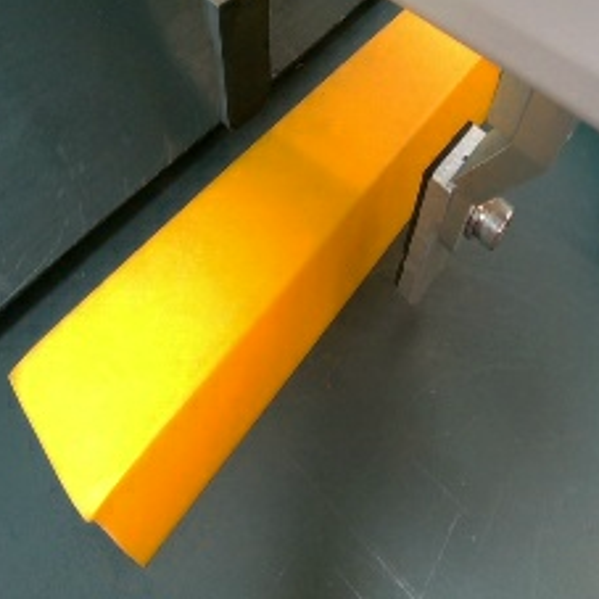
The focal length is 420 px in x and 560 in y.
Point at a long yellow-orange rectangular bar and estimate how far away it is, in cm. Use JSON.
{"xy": [138, 397], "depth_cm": 9.3}
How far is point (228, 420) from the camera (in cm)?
11.2
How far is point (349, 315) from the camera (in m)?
0.14
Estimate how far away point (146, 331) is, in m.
0.10
